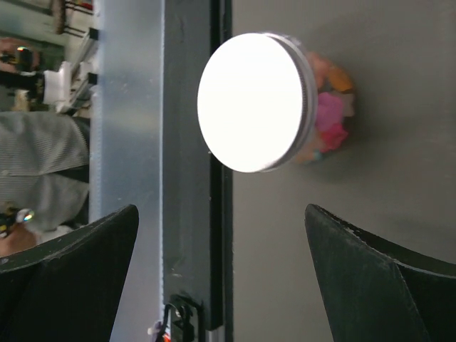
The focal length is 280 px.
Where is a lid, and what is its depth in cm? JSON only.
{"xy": [257, 92], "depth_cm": 16.4}
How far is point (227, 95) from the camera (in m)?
0.181
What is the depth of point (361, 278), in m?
0.089
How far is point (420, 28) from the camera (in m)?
0.159
